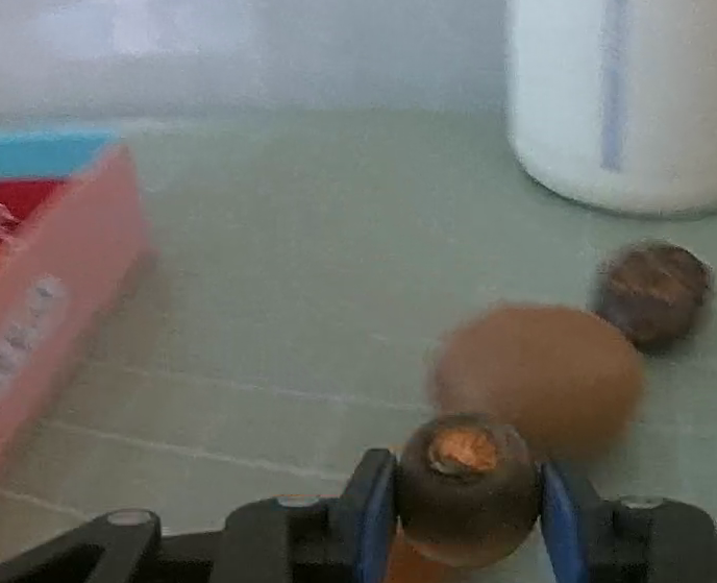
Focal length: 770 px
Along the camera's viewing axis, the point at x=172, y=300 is 12.5 inches out.
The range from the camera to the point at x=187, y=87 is 20.4 inches.
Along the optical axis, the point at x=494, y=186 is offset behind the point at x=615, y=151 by 2.2 inches.
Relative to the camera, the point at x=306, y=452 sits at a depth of 9.3 inches.
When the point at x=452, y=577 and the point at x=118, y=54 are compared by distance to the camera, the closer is the point at x=452, y=577.
